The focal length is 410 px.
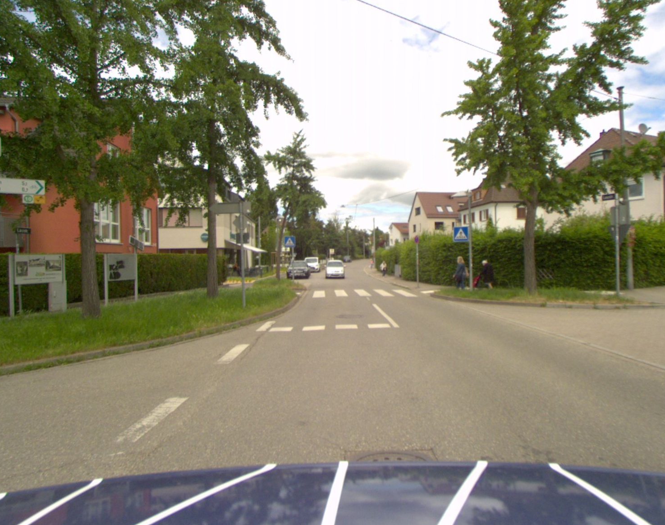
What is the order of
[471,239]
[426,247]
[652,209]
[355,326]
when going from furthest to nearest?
1. [652,209]
2. [426,247]
3. [471,239]
4. [355,326]

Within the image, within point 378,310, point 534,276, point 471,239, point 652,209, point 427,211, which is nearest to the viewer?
point 378,310

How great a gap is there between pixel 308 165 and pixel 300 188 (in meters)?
1.63

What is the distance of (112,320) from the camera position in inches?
383

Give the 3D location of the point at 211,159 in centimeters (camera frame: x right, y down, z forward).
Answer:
(-394, -338, 1359)

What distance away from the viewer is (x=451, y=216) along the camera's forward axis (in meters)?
66.9

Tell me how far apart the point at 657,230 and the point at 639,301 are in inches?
208

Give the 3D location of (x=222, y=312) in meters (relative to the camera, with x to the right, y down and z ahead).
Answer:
(-3.04, 1.39, 11.54)

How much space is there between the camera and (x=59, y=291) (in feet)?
45.5

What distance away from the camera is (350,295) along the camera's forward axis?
1886 cm

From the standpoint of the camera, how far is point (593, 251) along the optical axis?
16.1 m

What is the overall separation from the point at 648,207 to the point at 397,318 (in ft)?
86.8

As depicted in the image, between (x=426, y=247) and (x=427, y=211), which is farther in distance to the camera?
(x=427, y=211)

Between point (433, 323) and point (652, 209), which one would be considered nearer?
point (433, 323)

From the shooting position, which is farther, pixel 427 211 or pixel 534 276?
pixel 427 211

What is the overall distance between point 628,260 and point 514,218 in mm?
31111

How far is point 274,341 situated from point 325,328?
1.81 m

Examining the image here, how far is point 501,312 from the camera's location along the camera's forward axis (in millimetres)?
12571

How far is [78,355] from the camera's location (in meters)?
7.08

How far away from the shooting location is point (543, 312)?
12.4m

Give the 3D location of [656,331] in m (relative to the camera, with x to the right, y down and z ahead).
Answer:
(7.30, 1.55, 9.02)

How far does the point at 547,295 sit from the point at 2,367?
14478 mm

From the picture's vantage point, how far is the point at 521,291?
14.6 meters
